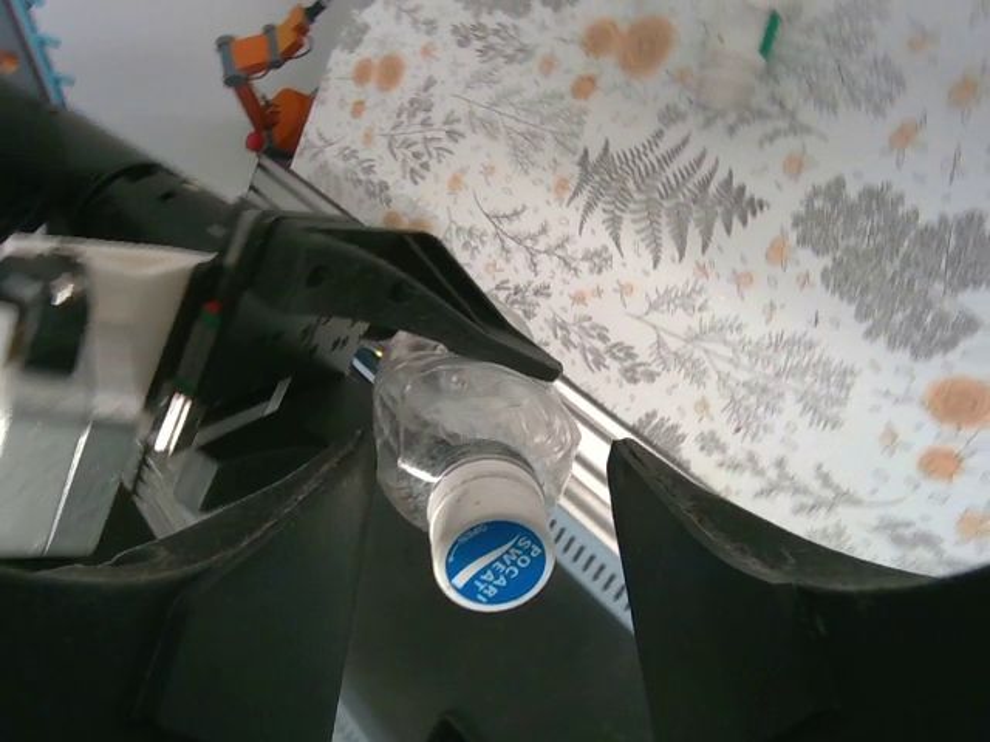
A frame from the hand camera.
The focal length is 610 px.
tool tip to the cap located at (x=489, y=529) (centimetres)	2.1
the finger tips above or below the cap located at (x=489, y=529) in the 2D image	above
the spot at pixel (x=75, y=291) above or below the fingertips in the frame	above
